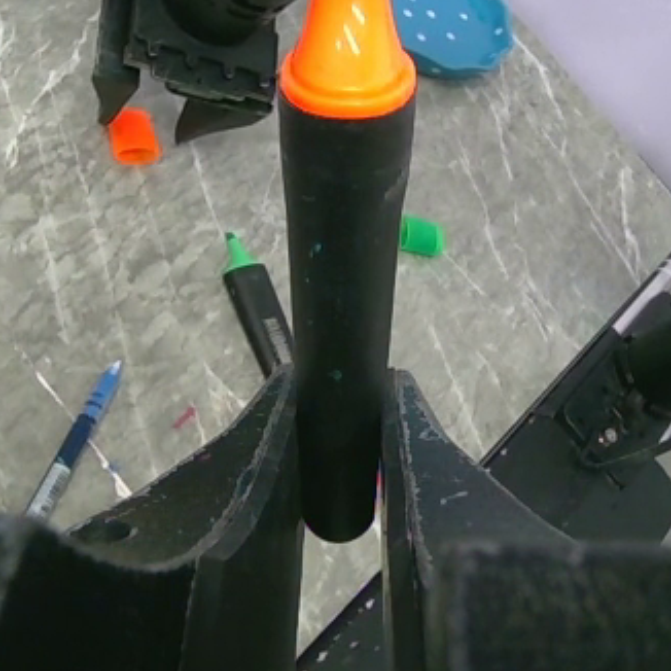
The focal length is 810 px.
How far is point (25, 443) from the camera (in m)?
0.379
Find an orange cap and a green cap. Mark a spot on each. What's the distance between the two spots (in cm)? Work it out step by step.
Orange cap: at (134, 145), depth ≈ 48.0 cm
Green cap: at (418, 237), depth ≈ 56.6 cm
Difference in the image plane ≈ 18.0 cm
Depth difference = 56.6 - 48.0 = 8.6 cm
Total distance = √(difference in the image plane² + depth difference²) = √(18.0² + 8.6²) = 19.9 cm
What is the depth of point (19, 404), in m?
0.387
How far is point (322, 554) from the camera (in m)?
0.427
